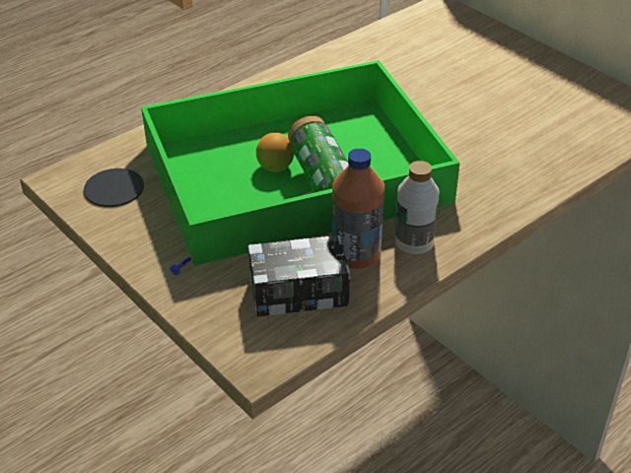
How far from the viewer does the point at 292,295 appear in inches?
50.19

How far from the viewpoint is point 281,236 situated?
54.64 inches

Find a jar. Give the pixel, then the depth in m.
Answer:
[316, 152], 1.425 m

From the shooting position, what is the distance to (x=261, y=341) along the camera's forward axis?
1259 millimetres

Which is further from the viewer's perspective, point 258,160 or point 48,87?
point 48,87

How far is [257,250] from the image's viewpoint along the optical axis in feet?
4.25

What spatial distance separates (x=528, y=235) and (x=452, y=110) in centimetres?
30.3

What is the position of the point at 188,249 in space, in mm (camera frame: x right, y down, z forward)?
(-178, 19, 1384)

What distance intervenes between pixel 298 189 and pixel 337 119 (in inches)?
7.68

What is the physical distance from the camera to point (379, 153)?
5.106ft

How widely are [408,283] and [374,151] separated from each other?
0.30 m

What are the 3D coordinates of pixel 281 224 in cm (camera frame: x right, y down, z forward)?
(-4.7, -1.7, 137.2)

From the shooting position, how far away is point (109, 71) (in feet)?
11.51

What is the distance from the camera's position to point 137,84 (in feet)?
11.31

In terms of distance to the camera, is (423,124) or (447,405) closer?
(423,124)

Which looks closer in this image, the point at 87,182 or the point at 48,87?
the point at 87,182

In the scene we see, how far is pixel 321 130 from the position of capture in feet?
4.76

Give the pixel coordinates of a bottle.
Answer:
(416, 210)

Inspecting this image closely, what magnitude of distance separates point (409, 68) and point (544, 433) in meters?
1.01
